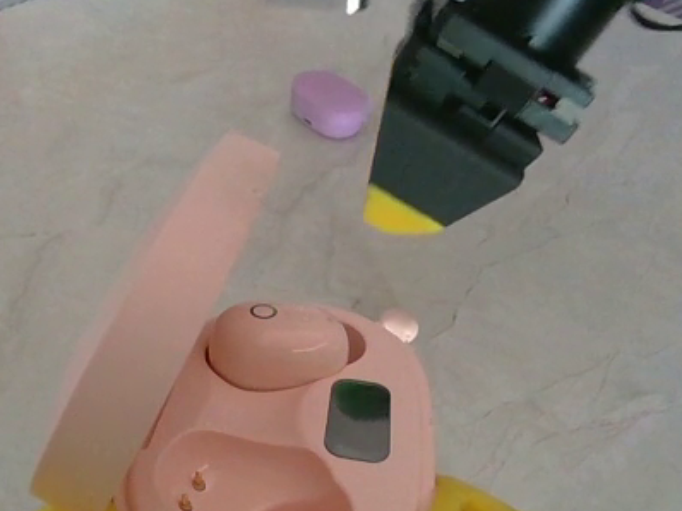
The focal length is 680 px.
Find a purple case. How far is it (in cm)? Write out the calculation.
Position in the image: (333, 105)
Edges: (293, 83), (362, 124)
Size in the image = sqrt((362 - 293)^2 + (124 - 83)^2) = 80 px
Physical size ≈ 5.8 cm
Distance = focal length * physical size / size in the image = 680 * 5.8 / 80 = 49.3 cm
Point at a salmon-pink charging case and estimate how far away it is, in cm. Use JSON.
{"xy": [256, 439], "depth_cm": 8.6}
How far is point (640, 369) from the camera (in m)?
0.357
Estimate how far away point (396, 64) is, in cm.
23.9
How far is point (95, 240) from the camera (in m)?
0.404
